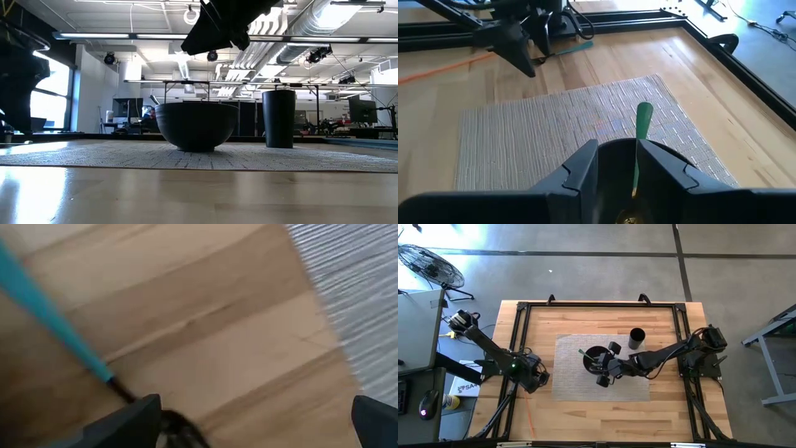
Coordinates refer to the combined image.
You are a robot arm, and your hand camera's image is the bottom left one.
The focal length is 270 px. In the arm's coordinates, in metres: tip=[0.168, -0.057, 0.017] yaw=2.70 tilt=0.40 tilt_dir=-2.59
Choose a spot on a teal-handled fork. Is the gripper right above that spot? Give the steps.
Teal-handled fork: at (45, 315)
Where the gripper would land: (245, 399)
Gap right in the image: about -0.093 m
Gap up in the image: about 0.041 m
Image right, in the arm's axes = (cos(yaw), sin(yaw)) = (cos(2.70), sin(2.70)) = (-0.904, 0.427)
Image up, in the arm's axes = (-sin(yaw), cos(yaw)) = (-0.427, -0.904)
Move = gap right * image right + gap up * image up = -0.093 * (-0.904, 0.427) + 0.041 * (-0.427, -0.904) = (0.067, -0.077) m
Goal = tip + move = (0.168, -0.057) + (0.067, -0.077) = (0.235, -0.134) m
Length of the move = sqrt(0.067^2 + (-0.077)^2) = 0.102 m
Lined up (within 0.02 m)? 0.102 >= 0.02, so no
